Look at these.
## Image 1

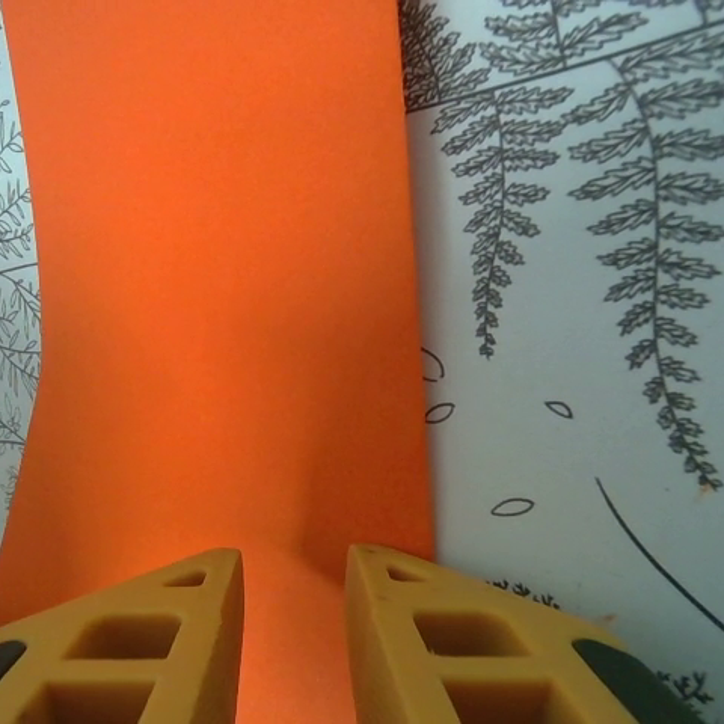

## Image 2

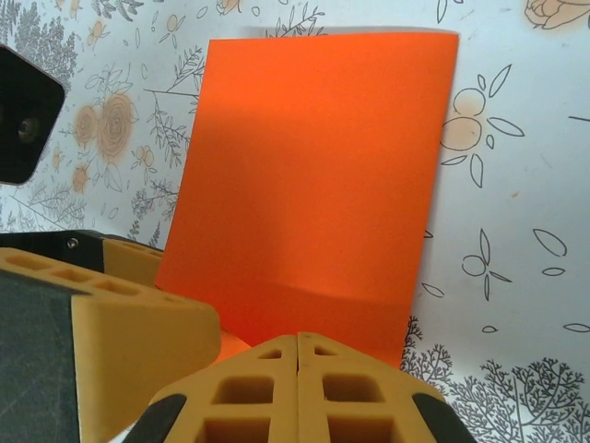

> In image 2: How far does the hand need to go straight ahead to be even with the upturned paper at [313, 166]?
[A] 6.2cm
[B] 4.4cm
A
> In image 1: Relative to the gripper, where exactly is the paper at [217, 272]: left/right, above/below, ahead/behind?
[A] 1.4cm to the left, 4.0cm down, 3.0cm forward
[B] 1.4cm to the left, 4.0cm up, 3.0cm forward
B
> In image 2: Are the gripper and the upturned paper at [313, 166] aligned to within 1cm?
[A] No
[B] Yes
A
